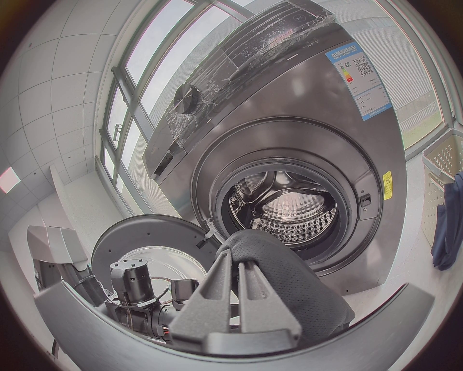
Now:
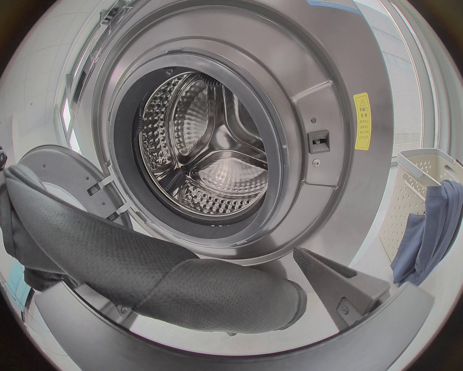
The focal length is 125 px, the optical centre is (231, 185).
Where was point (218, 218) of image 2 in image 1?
[302, 244]
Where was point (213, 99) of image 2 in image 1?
hidden
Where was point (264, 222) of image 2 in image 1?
[338, 244]
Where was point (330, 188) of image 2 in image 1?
[373, 219]
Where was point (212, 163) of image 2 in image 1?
[275, 198]
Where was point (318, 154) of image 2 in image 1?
[365, 206]
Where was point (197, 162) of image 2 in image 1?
[261, 199]
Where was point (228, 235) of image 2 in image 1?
[313, 256]
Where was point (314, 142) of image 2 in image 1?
[363, 200]
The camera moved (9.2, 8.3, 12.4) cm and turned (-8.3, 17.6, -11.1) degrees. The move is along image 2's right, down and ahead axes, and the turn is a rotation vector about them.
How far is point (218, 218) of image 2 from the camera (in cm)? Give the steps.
Same point in image 1: (302, 244)
Lens distortion: too large to triangulate
Depth by eye ≈ 28.7 cm
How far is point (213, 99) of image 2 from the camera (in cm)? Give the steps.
Same point in image 1: hidden, so can't triangulate
Depth by eye ≈ 36.0 cm
